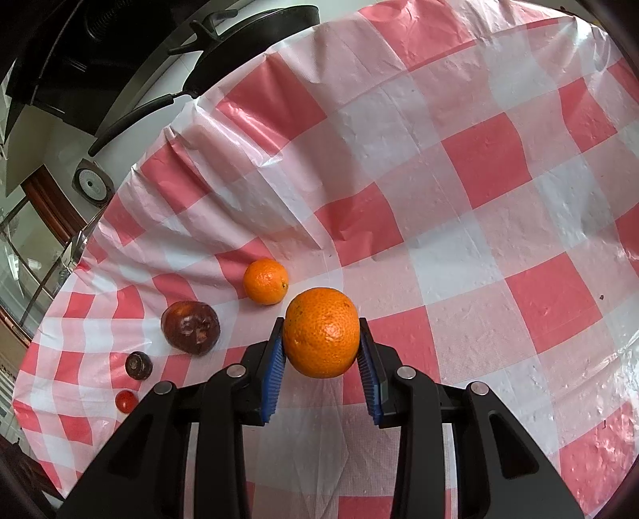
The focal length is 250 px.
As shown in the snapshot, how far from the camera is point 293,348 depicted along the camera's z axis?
0.099 m

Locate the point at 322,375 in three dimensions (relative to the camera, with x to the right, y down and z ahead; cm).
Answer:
(0.1, 4.8, 10.0)

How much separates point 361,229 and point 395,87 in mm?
106

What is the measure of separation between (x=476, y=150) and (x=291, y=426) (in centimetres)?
21.1

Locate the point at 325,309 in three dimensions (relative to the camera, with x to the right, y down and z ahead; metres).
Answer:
(0.002, 0.018, 0.101)

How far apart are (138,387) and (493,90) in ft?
1.517

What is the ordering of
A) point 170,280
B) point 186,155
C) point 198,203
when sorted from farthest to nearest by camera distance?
point 170,280, point 198,203, point 186,155

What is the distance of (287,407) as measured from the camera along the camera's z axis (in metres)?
0.139

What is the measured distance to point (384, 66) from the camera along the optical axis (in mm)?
100

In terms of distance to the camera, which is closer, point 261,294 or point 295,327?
point 295,327

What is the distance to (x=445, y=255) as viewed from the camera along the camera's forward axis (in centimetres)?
15.7

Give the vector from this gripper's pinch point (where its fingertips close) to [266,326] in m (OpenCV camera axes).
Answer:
(-0.046, 0.014, 0.071)

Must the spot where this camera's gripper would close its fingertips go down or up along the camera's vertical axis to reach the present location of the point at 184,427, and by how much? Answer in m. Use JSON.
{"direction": "down", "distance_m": 0.019}

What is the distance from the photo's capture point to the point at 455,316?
128mm

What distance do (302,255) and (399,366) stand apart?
147 mm

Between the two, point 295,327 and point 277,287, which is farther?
point 277,287

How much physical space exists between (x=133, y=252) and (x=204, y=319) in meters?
0.128

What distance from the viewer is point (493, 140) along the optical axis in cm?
11.6

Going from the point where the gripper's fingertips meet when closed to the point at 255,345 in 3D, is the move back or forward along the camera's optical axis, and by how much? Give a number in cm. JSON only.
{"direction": "back", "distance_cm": 3.2}

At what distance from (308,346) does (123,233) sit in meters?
0.252

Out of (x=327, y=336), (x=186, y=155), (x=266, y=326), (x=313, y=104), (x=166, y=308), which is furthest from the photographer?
(x=166, y=308)

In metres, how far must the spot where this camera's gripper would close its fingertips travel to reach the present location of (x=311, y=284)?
0.082

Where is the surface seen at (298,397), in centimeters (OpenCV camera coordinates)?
(-1.4, 8.4, 14.1)

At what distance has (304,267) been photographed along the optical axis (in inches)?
8.53

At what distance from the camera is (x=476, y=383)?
0.213 feet

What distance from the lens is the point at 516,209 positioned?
0.127 meters

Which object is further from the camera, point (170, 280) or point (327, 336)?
point (170, 280)
